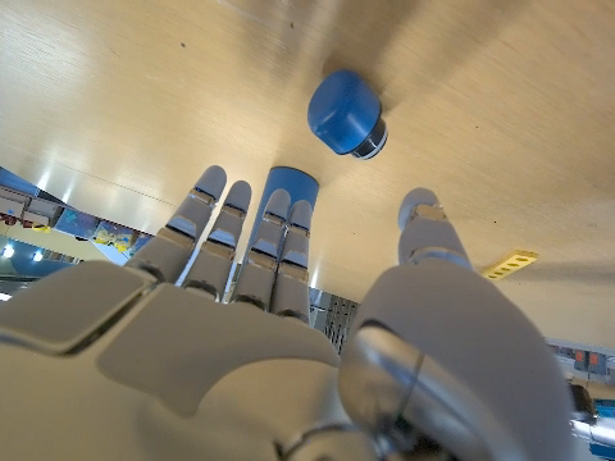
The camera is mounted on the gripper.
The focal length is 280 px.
[INFO] camera-to-pixel [561, 173] distance (cm): 22.7
[INFO] pixel [327, 172] distance to camera (cm): 32.7
[INFO] point-to-point distance pixel [479, 147]–pixel [511, 232] (cm): 17.3
